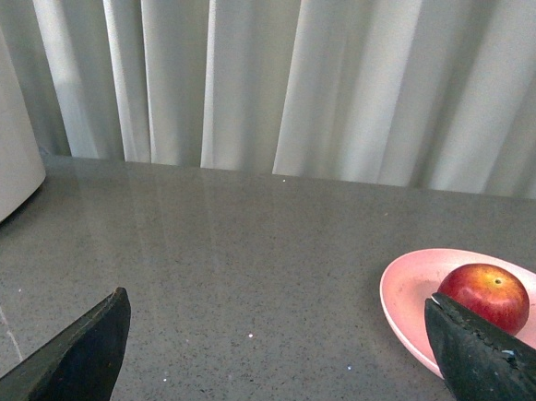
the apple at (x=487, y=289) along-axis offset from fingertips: 20cm
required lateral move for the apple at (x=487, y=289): Right
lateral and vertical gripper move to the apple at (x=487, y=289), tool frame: Right by 23cm, down by 16cm
